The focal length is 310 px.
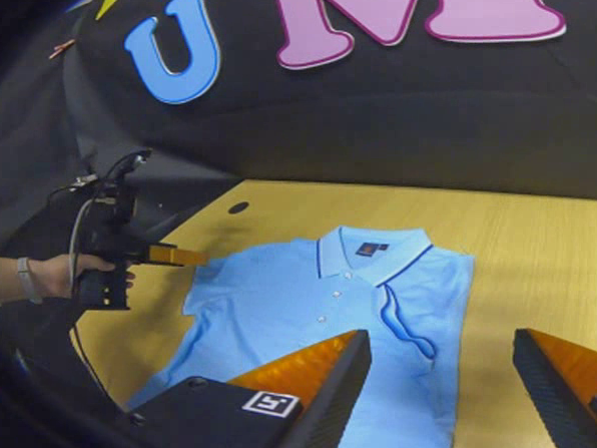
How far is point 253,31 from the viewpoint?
37.9cm

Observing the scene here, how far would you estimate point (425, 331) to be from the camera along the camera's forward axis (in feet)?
0.999

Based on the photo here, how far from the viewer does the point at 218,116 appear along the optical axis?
61.6 cm

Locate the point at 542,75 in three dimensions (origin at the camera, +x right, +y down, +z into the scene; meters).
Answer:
(0.261, -0.214, 0.230)

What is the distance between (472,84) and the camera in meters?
0.303

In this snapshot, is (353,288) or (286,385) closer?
(286,385)

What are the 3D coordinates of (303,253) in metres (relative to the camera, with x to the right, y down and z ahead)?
(0.006, 0.054, 0.506)

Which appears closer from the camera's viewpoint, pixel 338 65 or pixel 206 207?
pixel 338 65

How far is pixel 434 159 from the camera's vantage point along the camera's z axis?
46.0 cm

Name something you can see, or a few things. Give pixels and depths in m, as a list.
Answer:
- shirt (294, 313): 0.408 m

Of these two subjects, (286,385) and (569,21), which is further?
(569,21)

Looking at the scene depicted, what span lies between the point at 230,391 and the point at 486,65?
1.353 ft

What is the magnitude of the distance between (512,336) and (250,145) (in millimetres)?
637

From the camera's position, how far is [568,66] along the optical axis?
0.196 m

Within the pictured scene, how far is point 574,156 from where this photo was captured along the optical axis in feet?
0.966

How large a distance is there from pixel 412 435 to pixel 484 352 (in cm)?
13.5

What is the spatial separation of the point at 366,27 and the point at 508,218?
397mm

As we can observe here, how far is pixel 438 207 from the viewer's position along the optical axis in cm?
48.2
